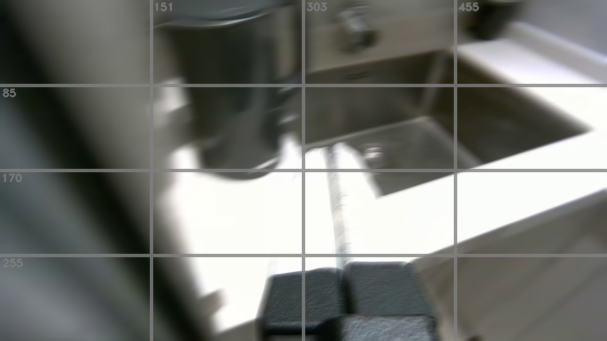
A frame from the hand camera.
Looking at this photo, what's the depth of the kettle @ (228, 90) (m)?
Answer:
0.377 m.
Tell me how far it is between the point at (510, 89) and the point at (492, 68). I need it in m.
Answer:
0.069 m.
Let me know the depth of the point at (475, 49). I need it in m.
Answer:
0.805 m.
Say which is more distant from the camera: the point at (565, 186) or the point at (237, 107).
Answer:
The point at (565, 186).
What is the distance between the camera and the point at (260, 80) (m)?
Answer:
0.383 m.
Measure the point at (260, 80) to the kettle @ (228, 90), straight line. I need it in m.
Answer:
0.039 m.
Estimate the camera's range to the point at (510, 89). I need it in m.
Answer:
0.702 m.
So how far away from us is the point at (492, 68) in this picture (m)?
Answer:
0.739 m.
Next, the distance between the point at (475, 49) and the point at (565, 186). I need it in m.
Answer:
0.460 m.
